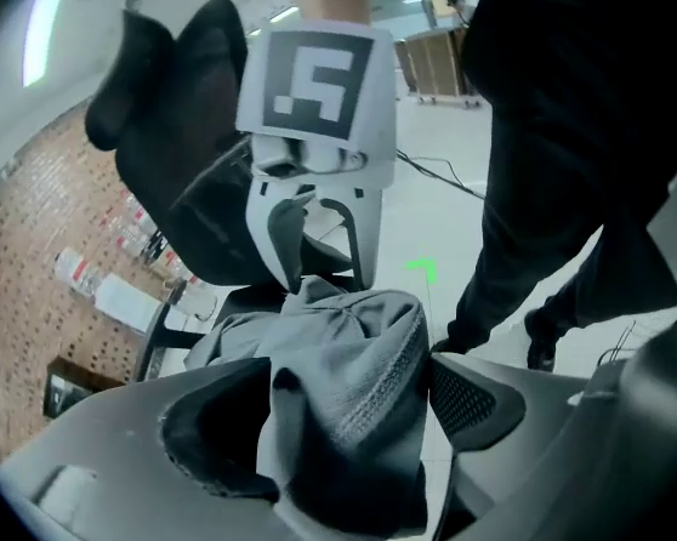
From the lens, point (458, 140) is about 122.2 cm away.
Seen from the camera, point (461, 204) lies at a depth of 92.1 cm.
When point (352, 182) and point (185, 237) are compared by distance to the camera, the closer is point (352, 182).
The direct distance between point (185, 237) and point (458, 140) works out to 198.7 cm.
